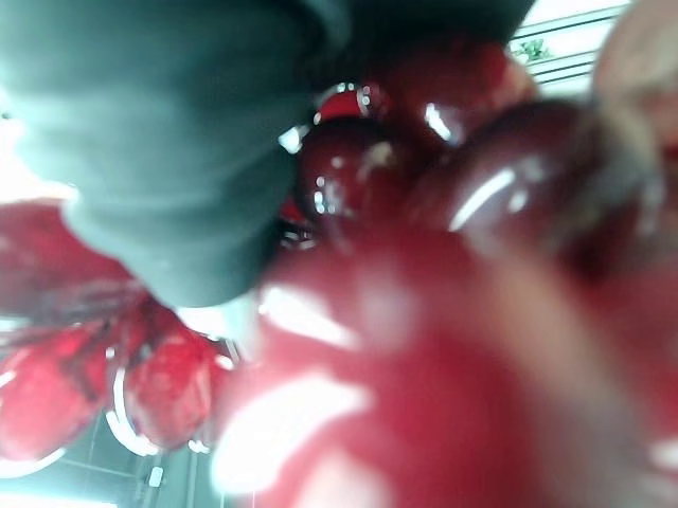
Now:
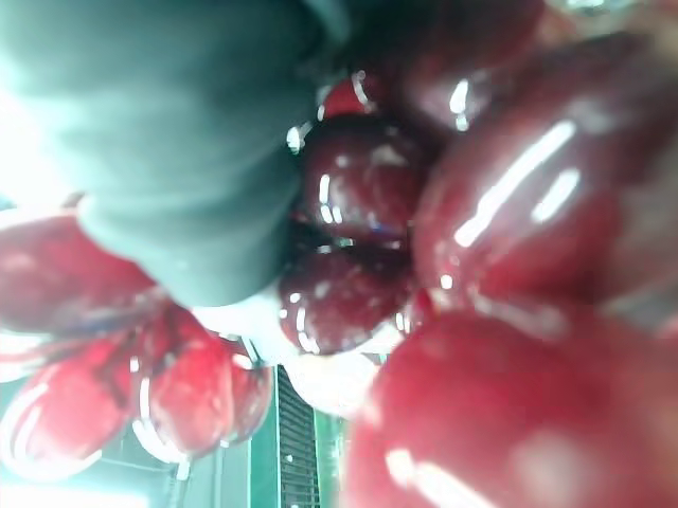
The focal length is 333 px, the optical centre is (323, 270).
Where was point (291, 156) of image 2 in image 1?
on the gripper
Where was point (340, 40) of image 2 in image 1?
on the gripper
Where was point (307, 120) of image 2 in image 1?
on the gripper
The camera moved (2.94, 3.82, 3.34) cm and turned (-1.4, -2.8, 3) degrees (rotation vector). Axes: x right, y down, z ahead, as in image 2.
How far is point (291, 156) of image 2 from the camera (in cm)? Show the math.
Match in image 1: it moves with the camera, so can't triangulate
Depth ≈ 7.1 cm
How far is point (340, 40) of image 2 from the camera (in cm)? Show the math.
Match in image 1: it moves with the camera, so can't triangulate
Depth ≈ 6.7 cm
